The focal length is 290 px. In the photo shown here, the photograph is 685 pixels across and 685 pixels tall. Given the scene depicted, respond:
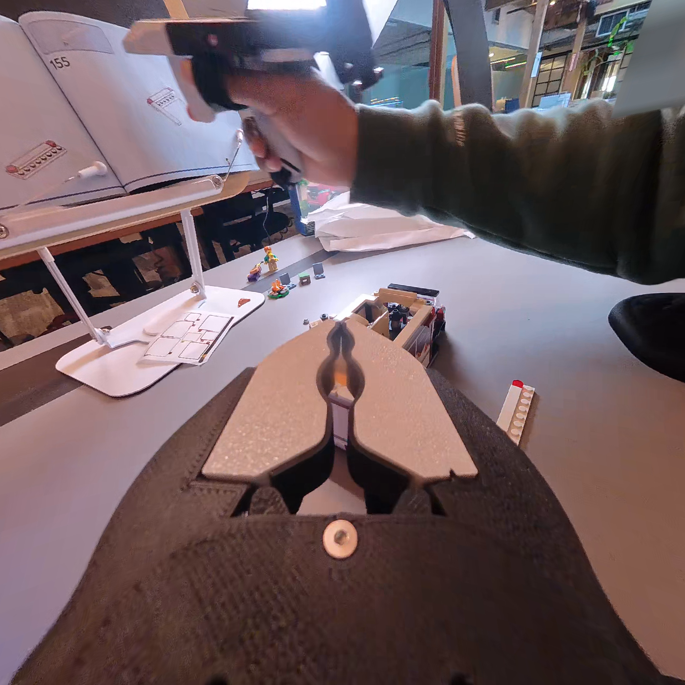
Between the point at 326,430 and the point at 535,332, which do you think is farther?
the point at 535,332

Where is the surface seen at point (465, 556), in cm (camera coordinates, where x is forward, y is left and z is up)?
(4.8, -2.0, -3.6)

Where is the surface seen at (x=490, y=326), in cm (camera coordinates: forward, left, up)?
(30.7, -15.9, 1.7)

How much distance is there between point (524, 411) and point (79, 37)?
0.464 m

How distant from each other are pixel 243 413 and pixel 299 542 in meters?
0.038

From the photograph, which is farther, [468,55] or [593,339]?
[468,55]

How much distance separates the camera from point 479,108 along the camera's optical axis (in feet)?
0.736

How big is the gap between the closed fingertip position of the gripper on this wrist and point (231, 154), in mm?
331

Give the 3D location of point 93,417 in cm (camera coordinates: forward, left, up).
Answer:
(26.7, 23.2, -7.0)

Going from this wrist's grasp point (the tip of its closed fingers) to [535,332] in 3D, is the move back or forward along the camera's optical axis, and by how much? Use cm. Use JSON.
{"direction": "forward", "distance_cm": 14.6}

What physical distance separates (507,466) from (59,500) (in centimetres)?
28.8

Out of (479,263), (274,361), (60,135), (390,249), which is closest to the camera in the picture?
(274,361)

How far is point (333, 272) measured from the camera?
0.482m

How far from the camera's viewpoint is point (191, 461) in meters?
0.066

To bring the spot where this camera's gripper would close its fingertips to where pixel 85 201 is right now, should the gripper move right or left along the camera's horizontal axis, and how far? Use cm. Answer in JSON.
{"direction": "left", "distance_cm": 22.0}

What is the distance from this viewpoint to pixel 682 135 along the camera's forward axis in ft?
0.642

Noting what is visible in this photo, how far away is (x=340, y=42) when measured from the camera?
0.196m

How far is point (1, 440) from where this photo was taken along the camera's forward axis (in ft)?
0.847

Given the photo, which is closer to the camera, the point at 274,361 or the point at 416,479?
the point at 416,479

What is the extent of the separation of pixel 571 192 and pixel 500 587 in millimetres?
291

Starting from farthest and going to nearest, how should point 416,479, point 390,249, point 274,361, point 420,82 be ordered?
point 420,82, point 390,249, point 274,361, point 416,479

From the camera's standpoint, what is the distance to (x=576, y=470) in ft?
0.581

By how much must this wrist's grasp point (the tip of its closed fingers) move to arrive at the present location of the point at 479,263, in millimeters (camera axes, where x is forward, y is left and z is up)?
(294, -210, 112)

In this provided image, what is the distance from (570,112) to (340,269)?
1.066 ft

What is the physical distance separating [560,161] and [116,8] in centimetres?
41.6

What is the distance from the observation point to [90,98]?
24.5cm

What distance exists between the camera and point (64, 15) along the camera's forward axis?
9.06 inches
